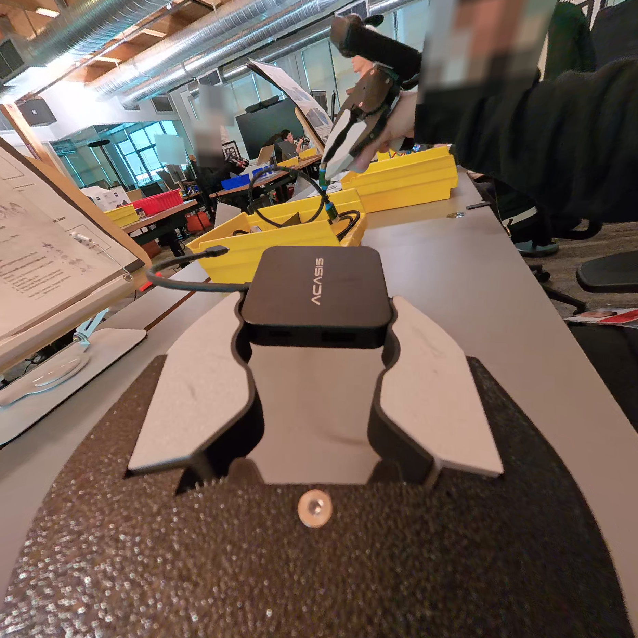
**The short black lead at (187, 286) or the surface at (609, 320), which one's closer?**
the short black lead at (187, 286)

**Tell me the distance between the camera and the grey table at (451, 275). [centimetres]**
roughly 38.5 cm

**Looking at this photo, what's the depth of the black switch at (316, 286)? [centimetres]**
roughly 12.0 cm

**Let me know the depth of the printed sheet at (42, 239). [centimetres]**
roughly 36.1 cm

